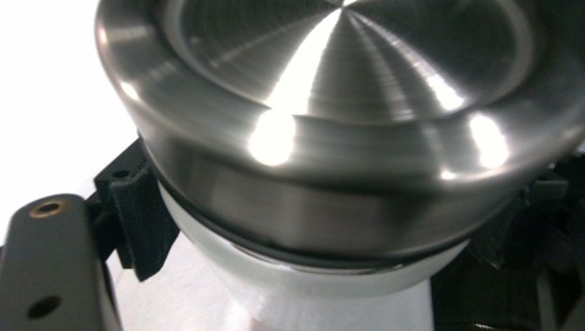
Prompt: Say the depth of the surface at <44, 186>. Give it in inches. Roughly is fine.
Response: about 9 in

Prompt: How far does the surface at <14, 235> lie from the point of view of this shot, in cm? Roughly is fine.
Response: about 6 cm

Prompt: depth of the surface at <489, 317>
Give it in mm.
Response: about 197 mm

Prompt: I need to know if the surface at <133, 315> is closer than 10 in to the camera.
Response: yes

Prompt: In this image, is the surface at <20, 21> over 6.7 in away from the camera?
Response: yes

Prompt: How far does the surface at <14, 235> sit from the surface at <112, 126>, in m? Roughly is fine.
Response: about 0.22 m

